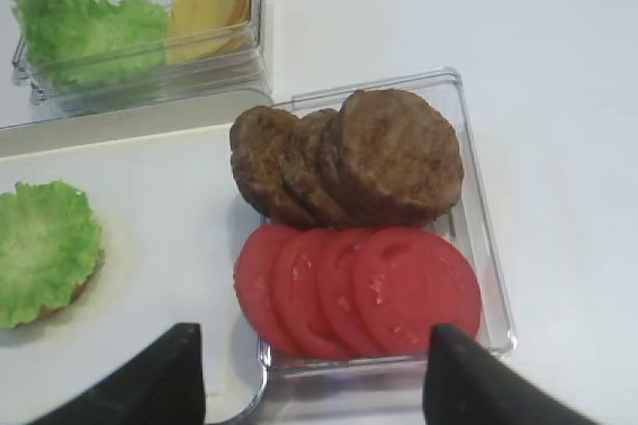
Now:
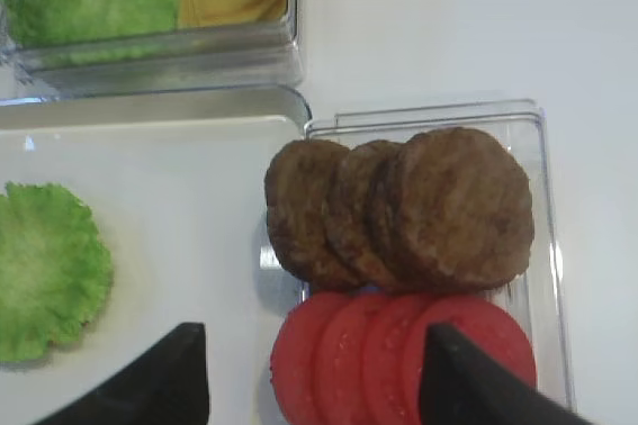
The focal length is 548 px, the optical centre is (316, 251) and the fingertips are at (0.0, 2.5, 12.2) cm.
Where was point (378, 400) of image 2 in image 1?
[333, 309]
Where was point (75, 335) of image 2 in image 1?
[67, 301]
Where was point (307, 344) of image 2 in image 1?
[266, 259]
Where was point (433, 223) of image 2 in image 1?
[371, 155]
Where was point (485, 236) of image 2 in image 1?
[419, 172]
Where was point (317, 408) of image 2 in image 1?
[277, 313]
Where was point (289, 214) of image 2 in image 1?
[249, 153]
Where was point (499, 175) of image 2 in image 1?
[428, 125]
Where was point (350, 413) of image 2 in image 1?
[307, 318]
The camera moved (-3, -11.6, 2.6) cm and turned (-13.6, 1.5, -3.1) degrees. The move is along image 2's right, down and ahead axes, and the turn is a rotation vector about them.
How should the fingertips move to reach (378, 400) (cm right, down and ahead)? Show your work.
Same point in image 1: (333, 309)
Lens distortion: small
Without the rotation = (333, 309) rotated by (13.6, -1.5, 3.1) degrees = (319, 179)
Shift in y = 179 − 400 = -221 px
Pixels from centre = 179 − 251 = -72 px
Depth = (focal length × move down − pixels from centre × move ahead) / shift = (548 × (-11.6) − (-72) × 2.6) / (-221) = (-6356.8 − (-187.2)) / (-221) = -6169.6 / (-221) = 27.9 cm
Right of the camera = (x − centre x) × depth / focal length = (378 − 316) × 27.9 / 548 = 3.2 cm
Down from the camera = (y − centre y) × depth / focal length = (400 − 251) × 27.9 / 548 = 7.6 cm
From the fingertips = (right, down, depth) − fingertips = (3.2, 7.6, 27.9) − (0.0, 2.5, 12.2) = (3.2, 5.1, 15.7) cm
Between the fingers? no
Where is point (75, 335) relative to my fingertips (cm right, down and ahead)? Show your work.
Same point in image 1: (67, 301)
Lens distortion: small
Without the rotation = (67, 301) rotated by (13.6, -1.5, 3.1) degrees = (48, 156)
Shift in y = 156 − 335 = -179 px
Pixels from centre = 156 − 251 = -95 px
Depth = (focal length × move down − pixels from centre × move ahead) / shift = (548 × (-11.6) − (-95) × 2.6) / (-179) = (-6356.8 − (-247)) / (-179) = -6109.8 / (-179) = 34.1 cm
Right of the camera ≈ -14.8 cm
Down from the camera ≈ 5.2 cm
From the fingertips = (right, down, depth) − fingertips = (-14.8, 5.2, 34.1) − (0.0, 2.5, 12.2) = (-14.8, 2.7, 21.9) cm
Between the fingers? no
